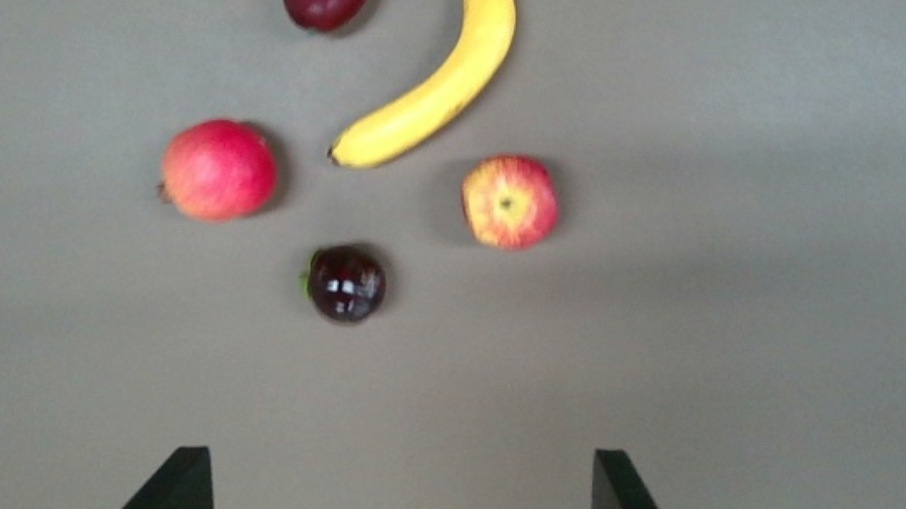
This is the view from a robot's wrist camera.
the banana distance from viewpoint = 47.3 cm
the apple near column 509, row 194 distance from viewpoint = 44.9 cm
the banana horizontal side vs hand = left
the apple near column 509, row 194 alignment move from the gripper axis = right 5.6 cm, up 6.8 cm
the banana vertical misalignment, end effector frame = up 11.2 cm
